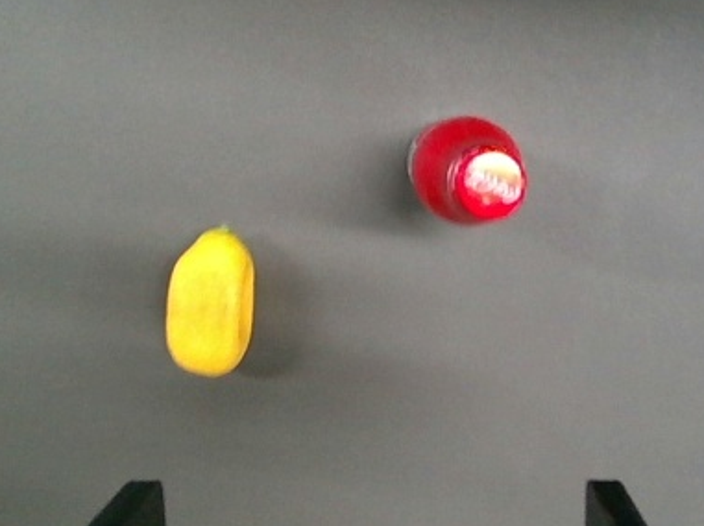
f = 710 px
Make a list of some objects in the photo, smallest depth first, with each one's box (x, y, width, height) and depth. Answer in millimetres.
- red bottle: [408, 116, 119, 109]; 253 mm
- yellow mango: [166, 227, 89, 150]; 390 mm

